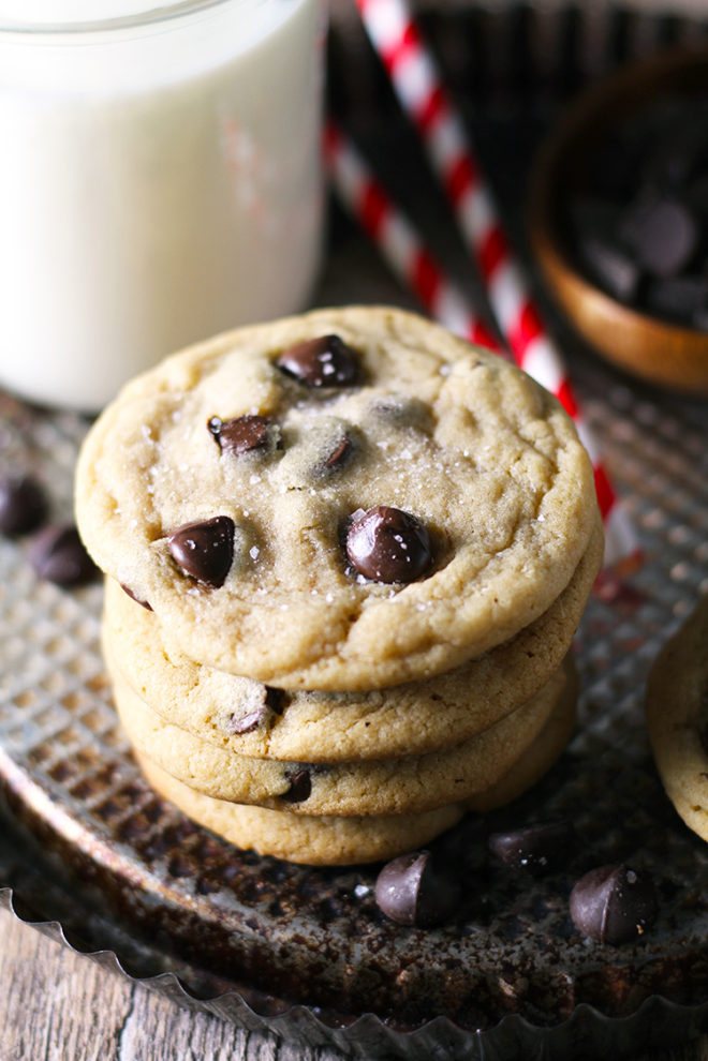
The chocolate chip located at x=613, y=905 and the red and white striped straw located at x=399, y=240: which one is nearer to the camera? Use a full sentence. Measured from the camera, the closer of the chocolate chip located at x=613, y=905 and the red and white striped straw located at x=399, y=240 is the chocolate chip.
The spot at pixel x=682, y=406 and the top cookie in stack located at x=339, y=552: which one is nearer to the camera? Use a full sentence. Measured from the camera, the closer of the spot at pixel x=682, y=406 and the top cookie in stack located at x=339, y=552 is the top cookie in stack located at x=339, y=552.
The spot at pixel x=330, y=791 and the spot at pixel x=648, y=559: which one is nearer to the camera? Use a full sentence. Measured from the camera, the closer of the spot at pixel x=330, y=791 and the spot at pixel x=648, y=559 is the spot at pixel x=330, y=791.
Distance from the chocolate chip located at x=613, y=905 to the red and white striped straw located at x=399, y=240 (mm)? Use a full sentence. The straight-line distance between the red and white striped straw located at x=399, y=240 and the chocolate chip located at x=613, y=905 is 144 mm.
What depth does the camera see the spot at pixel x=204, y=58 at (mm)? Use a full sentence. The estimated depth of the spot at pixel x=204, y=58 from the camera is 271 mm.
